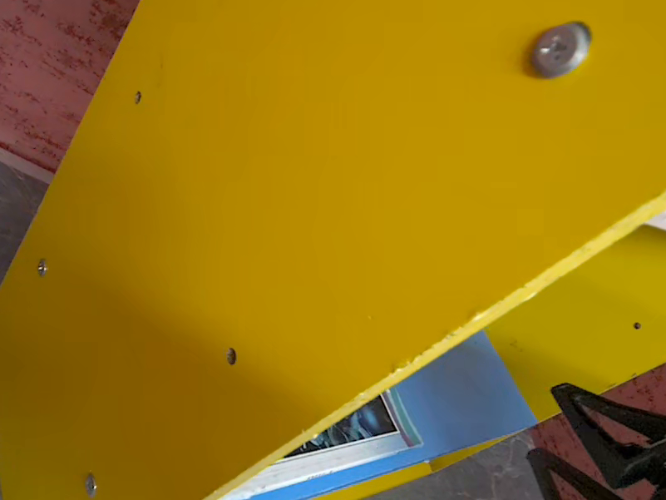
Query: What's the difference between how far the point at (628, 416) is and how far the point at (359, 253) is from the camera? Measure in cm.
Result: Compared with the point at (359, 253), the point at (628, 416) is farther from the lens by 23.1 cm.
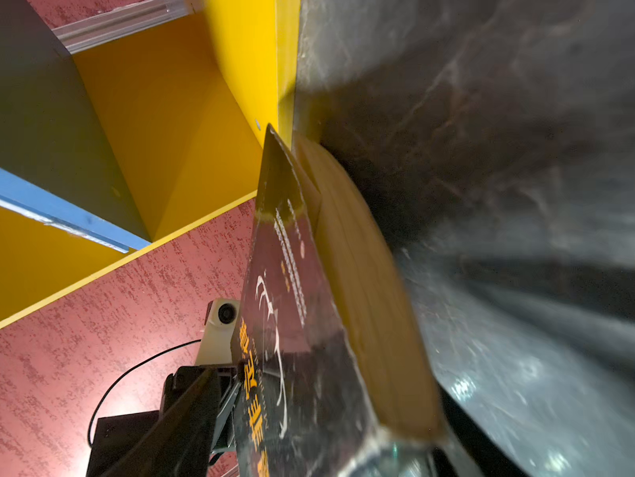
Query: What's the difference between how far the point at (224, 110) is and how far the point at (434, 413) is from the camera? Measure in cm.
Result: Compared with the point at (434, 413), the point at (224, 110) is farther from the lens by 19.3 cm.
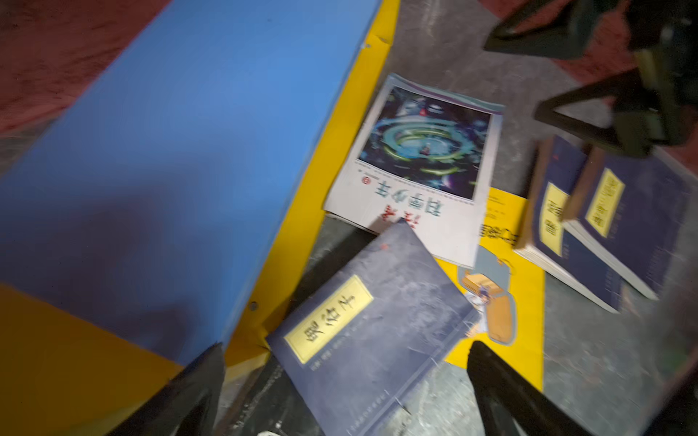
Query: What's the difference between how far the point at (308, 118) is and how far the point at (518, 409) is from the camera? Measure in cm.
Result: Compared with the point at (518, 409), the point at (308, 118) is farther from the lens by 12.3 cm.
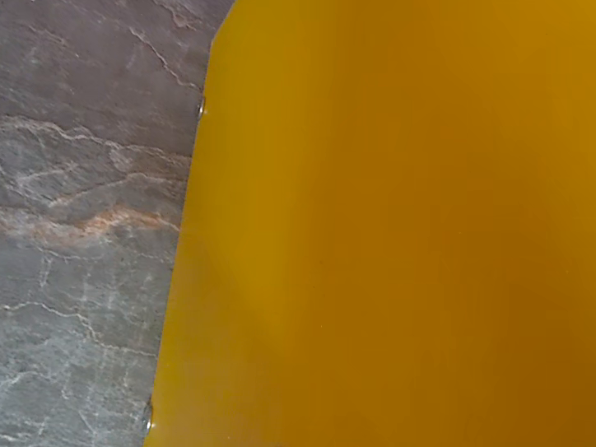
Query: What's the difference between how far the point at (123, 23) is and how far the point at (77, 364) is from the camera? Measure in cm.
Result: Compared with the point at (77, 364), the point at (123, 23) is farther from the lens by 3.5 cm.
